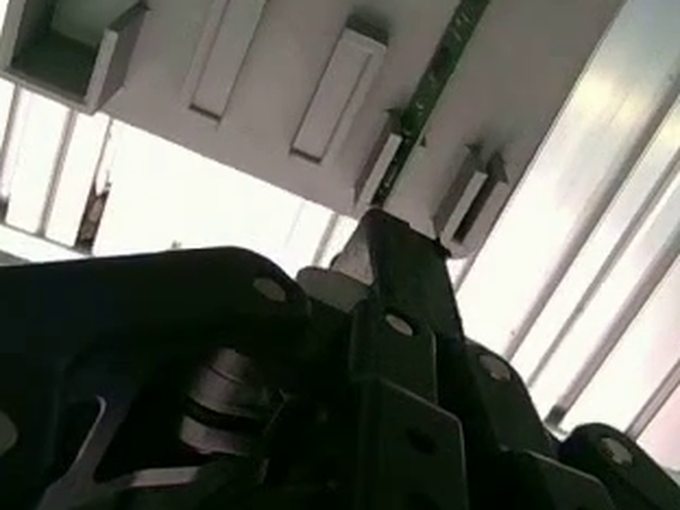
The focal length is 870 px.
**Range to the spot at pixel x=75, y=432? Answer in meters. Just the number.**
0.097

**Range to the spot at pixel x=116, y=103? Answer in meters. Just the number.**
0.348

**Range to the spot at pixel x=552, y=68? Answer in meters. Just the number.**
0.335

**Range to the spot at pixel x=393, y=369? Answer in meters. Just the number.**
0.112

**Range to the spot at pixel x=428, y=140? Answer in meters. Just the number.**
0.349

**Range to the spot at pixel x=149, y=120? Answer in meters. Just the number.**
0.351

